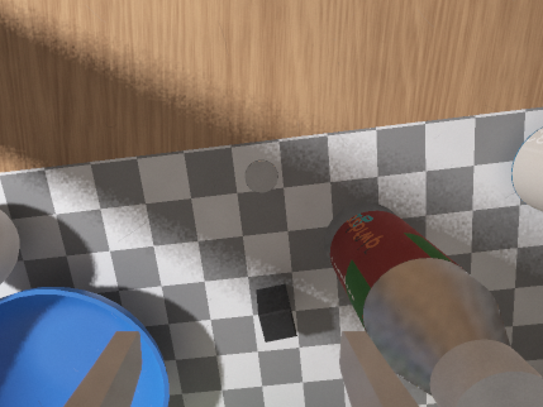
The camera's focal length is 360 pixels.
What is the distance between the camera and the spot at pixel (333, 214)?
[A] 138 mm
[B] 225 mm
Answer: B
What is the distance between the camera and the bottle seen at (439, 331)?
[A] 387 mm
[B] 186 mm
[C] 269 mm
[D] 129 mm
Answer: D
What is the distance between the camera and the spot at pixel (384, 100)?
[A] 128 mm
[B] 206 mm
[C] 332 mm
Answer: B
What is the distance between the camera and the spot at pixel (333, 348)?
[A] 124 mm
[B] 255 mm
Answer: B
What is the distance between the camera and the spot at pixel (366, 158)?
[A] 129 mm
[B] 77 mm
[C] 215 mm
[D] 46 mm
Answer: C
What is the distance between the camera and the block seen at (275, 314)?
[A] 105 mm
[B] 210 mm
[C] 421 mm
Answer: B
